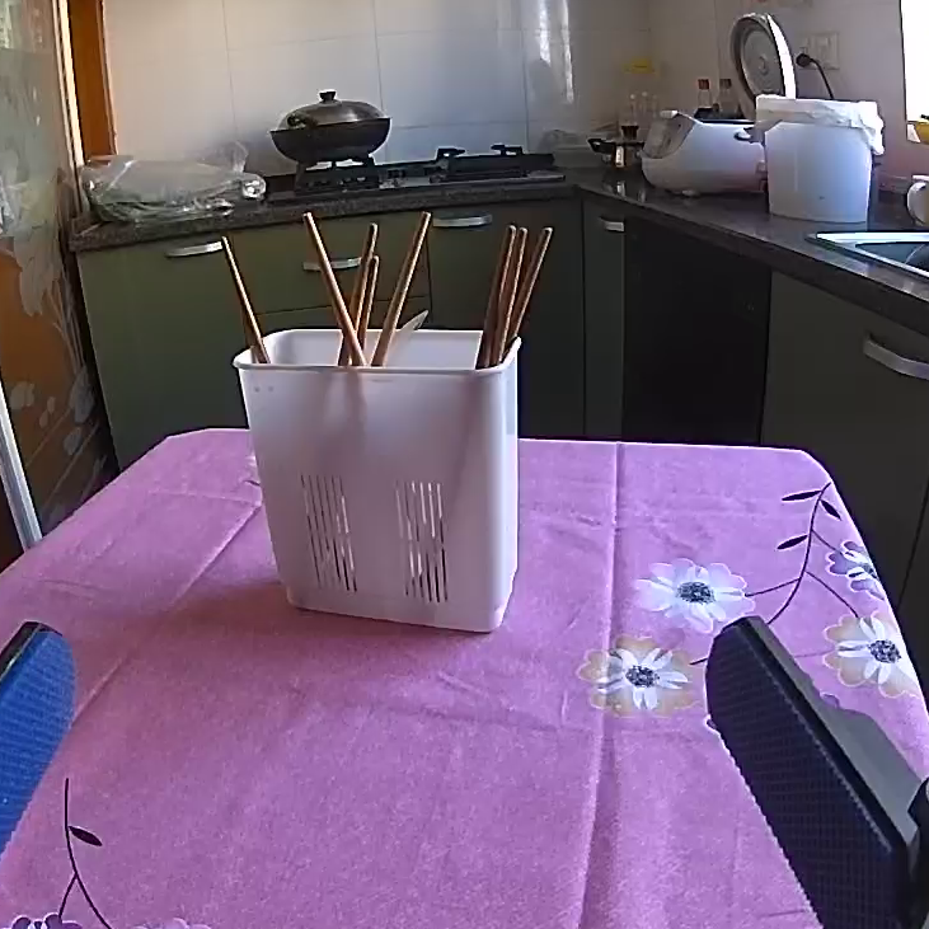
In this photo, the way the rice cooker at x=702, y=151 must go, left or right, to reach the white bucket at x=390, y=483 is left.
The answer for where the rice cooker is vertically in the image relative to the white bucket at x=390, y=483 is up.
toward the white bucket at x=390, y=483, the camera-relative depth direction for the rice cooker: closer
